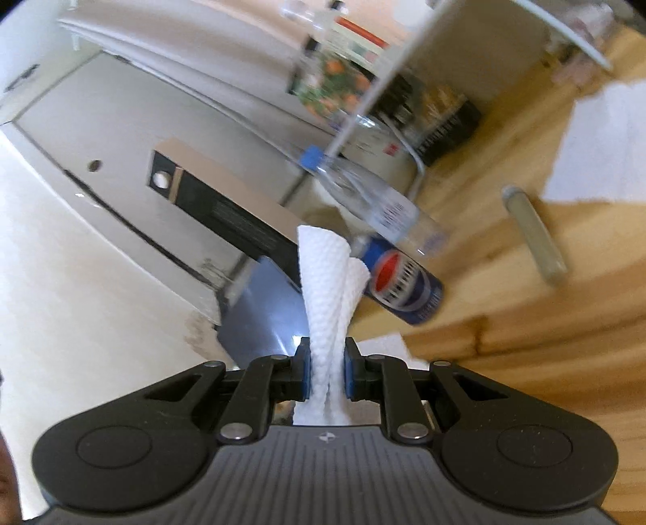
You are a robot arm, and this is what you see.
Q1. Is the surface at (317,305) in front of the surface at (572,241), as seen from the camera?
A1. Yes

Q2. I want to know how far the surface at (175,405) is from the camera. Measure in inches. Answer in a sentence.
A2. It's 2.4 inches away.

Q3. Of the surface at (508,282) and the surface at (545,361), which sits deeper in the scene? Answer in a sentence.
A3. It would be the surface at (508,282).

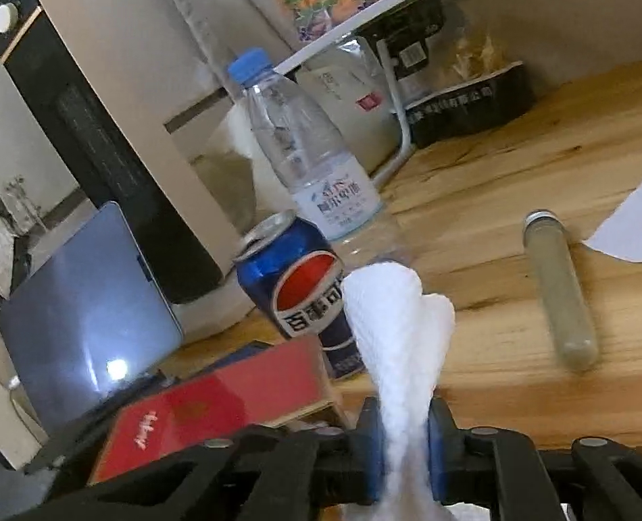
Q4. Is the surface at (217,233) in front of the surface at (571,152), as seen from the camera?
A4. No

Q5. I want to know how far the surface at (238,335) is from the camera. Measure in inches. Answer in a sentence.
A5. It's 20.7 inches away.

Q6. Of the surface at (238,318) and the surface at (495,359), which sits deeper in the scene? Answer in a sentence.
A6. It would be the surface at (238,318).

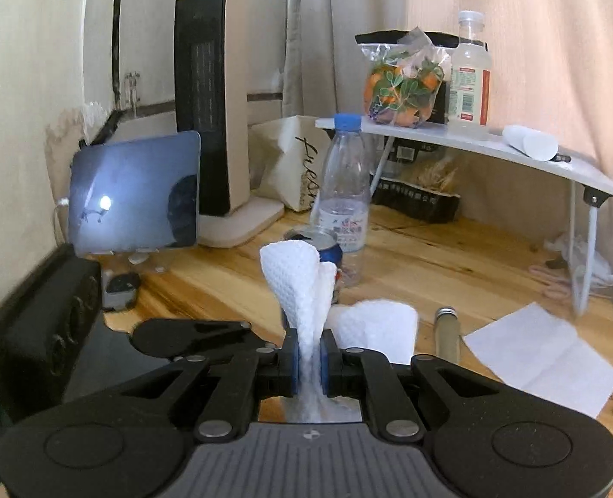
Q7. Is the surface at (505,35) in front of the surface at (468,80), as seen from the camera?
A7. No

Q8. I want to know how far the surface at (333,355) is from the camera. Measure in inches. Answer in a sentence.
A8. It's 3.8 inches away.

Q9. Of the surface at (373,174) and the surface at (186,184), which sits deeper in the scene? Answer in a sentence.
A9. It would be the surface at (373,174).

